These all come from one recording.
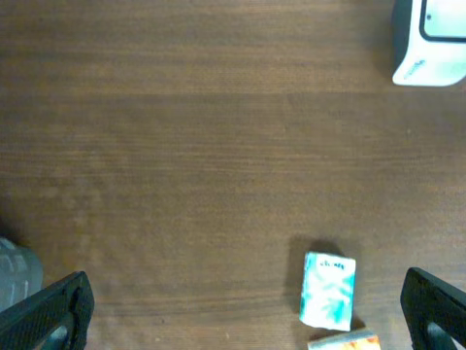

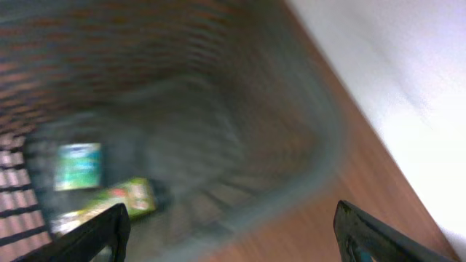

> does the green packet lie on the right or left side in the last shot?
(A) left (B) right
(A) left
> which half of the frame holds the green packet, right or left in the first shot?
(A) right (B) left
(A) right
